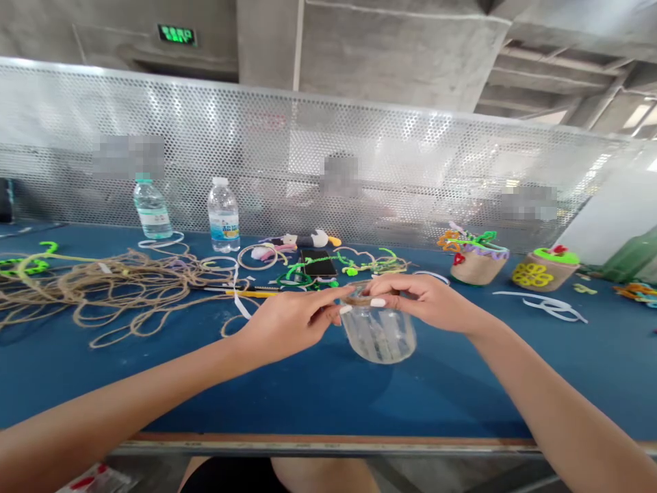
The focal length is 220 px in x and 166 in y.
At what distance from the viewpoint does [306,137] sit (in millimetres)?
2986

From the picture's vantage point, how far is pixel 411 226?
33.80 inches

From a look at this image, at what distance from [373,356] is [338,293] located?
11.2cm

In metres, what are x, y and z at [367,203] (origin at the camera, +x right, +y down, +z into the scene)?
(0.172, -0.254, 0.975)

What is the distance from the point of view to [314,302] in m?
0.206

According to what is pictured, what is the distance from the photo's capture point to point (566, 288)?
23.06 inches

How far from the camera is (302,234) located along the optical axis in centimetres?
79.4

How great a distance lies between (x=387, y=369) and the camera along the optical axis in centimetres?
26.6

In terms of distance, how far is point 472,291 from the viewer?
0.506 metres

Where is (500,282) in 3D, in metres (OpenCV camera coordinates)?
(0.446, 0.126, 0.566)

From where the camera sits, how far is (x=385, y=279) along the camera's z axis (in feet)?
0.795

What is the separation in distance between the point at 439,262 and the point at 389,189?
0.522 metres

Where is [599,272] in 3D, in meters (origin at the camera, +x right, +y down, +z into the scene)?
(0.897, 0.113, 0.724)

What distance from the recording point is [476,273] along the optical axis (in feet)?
1.646
